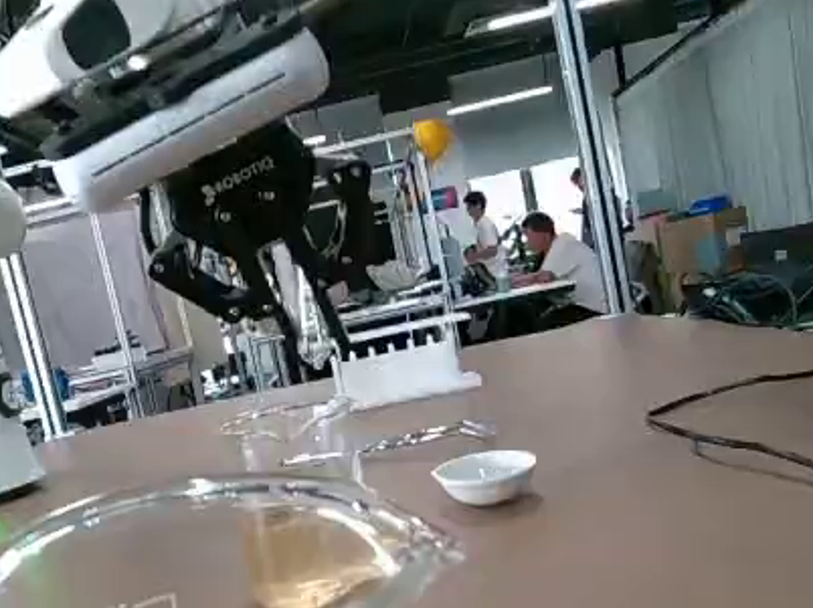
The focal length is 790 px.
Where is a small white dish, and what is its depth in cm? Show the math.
Location: (492, 477)
Edges: (435, 478), (530, 478)
Size in the image = 530 − 435 = 95 px
Actual size ≈ 6.0 cm
Distance = focal length × actual size / size in the image = 790 × 6.0 / 95 = 49.9 cm
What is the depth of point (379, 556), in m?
0.116
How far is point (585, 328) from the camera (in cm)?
145.4
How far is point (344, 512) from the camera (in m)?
0.124
